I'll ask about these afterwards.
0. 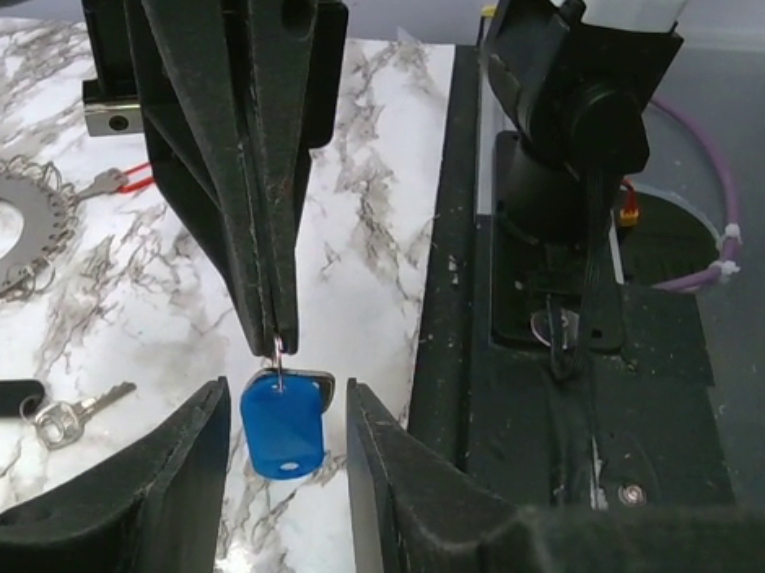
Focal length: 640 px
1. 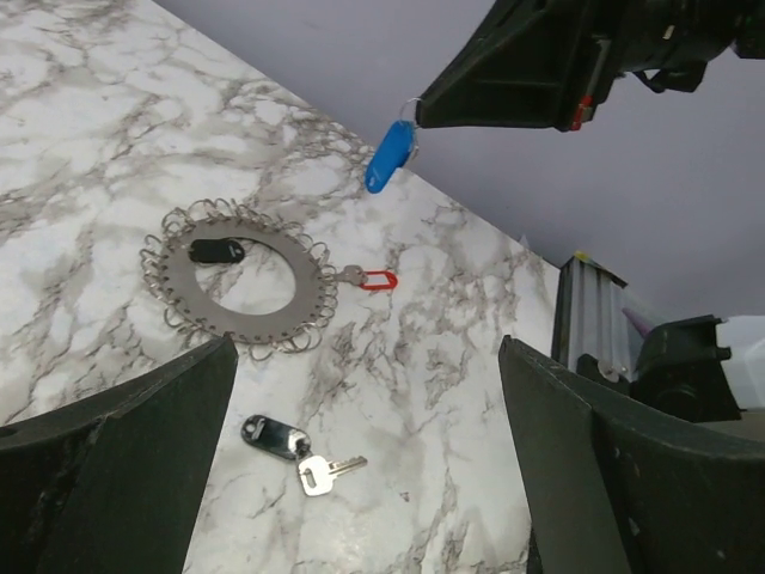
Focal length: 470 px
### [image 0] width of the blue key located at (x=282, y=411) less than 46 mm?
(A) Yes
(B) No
(A) Yes

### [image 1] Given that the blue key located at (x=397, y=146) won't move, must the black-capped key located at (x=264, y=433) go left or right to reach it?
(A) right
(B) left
(A) right

